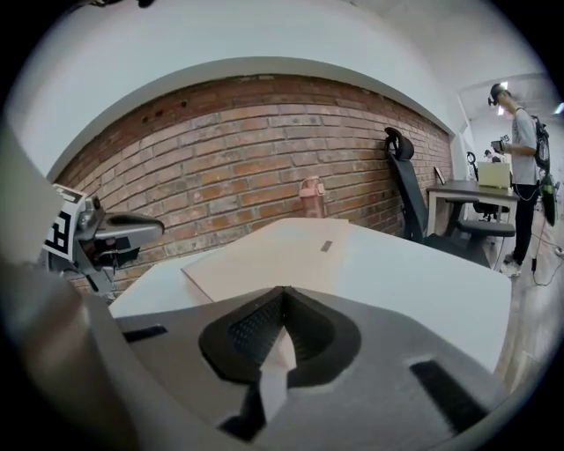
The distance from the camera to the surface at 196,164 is 42.4 centimeters.
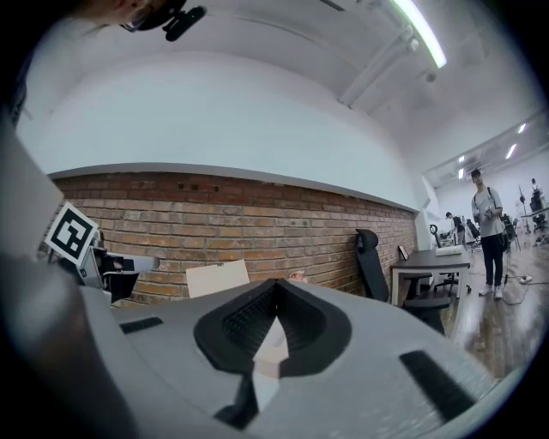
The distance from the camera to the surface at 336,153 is 89.6 centimeters.
